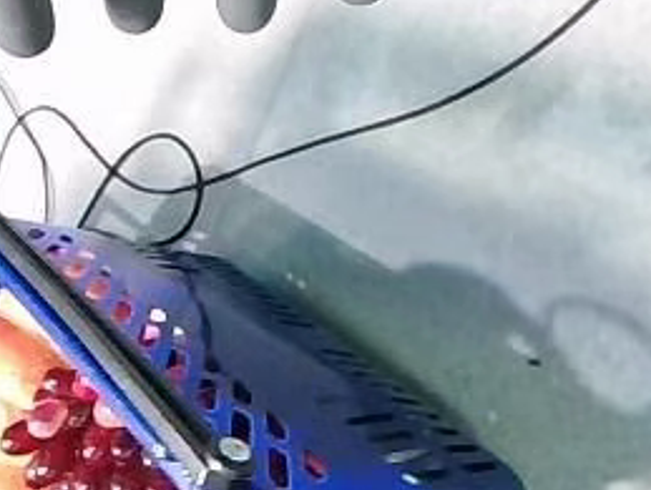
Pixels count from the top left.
Question: Please compare the spot at (x=571, y=134) and the spot at (x=345, y=250) and say which is nearer to the camera.
Answer: the spot at (x=571, y=134)

Question: what's the real distance the spot at (x=184, y=418) to the spot at (x=104, y=458)
(in centimetres)
Answer: 16.2 cm

Question: quick q: the spot at (x=491, y=355) farther from cam than the spot at (x=184, y=418)? Reply YES or NO.
Answer: YES

Question: What's the camera's distance to the spot at (x=589, y=282) in centimetres?
Answer: 60.1 cm

Question: How far does the spot at (x=571, y=134) sit from the spot at (x=629, y=370) in centimetres?
Answer: 16.7 cm

Question: Does the spot at (x=104, y=458) sit beyond the 100 cm mark from the camera? Reply YES or NO.
Answer: NO

Question: How far is the spot at (x=491, y=355) from the spot at (x=345, y=250) in centimetres?
Answer: 15.3 cm

